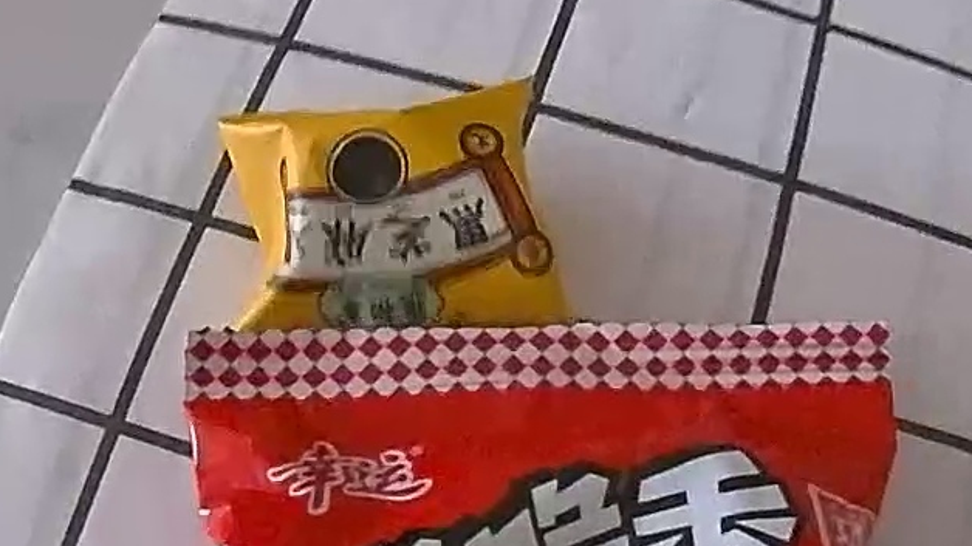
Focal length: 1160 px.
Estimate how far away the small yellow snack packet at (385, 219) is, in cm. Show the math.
Physical span: about 4.1 cm
Endpoints: (257, 236), (529, 202)
Span in the image = sqrt((529 - 257)^2 + (236 - 202)^2) = 274 px
Distance = focal length * physical span / span in the image = 1160 * 4.1 / 274 = 17.4 cm
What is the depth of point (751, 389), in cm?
14.2
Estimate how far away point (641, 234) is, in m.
0.19
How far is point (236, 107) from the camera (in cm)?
19.6
